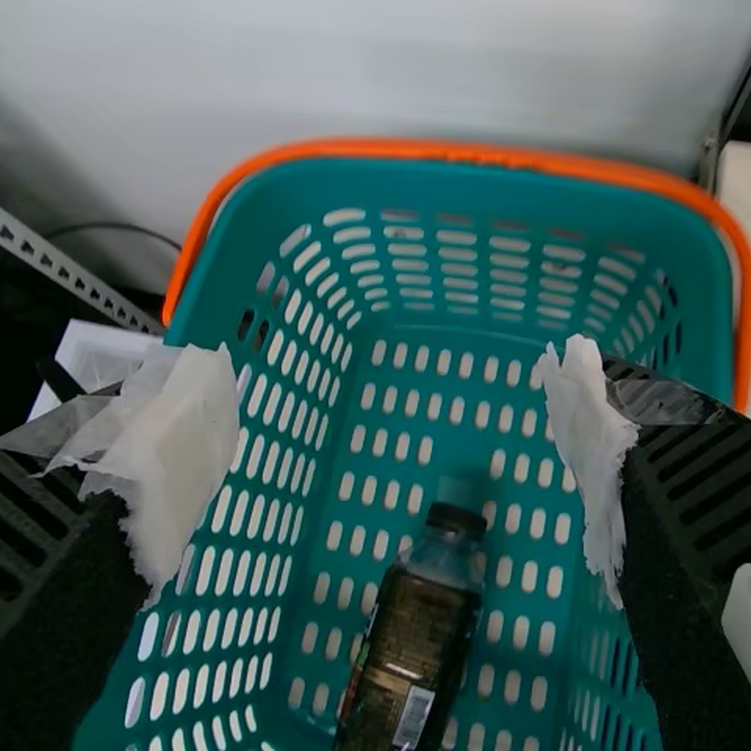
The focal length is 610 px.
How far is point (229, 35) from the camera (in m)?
0.449
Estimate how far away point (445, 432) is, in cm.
47.5
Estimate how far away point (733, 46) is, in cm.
35.5
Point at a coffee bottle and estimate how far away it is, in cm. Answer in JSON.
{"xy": [413, 642], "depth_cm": 36.3}
